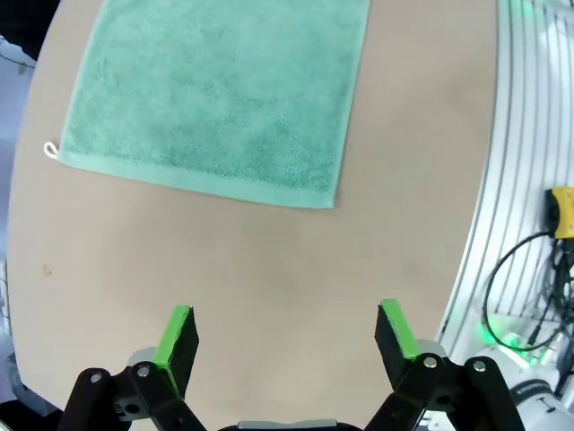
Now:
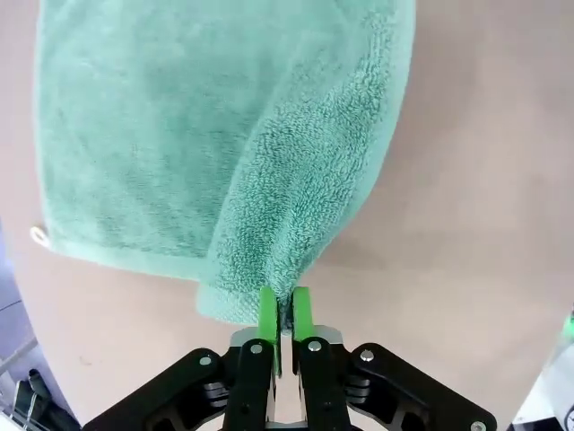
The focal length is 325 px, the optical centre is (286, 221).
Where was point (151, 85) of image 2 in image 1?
[175, 53]
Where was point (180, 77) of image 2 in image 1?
[195, 51]
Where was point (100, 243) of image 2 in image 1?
[103, 153]
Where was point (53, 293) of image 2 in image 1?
[43, 198]
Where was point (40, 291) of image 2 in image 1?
[31, 197]
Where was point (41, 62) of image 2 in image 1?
[100, 24]
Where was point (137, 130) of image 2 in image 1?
[158, 78]
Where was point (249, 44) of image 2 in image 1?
[241, 40]
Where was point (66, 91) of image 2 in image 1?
[114, 46]
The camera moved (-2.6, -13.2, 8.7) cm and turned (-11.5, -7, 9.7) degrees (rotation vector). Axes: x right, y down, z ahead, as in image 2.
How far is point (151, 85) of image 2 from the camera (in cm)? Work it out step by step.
Match in image 1: (175, 53)
Lens distortion: too large to triangulate
Estimated depth ≈ 20.3 cm
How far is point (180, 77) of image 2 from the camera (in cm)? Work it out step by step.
Match in image 1: (195, 51)
Lens distortion: too large to triangulate
Estimated depth ≈ 19.8 cm
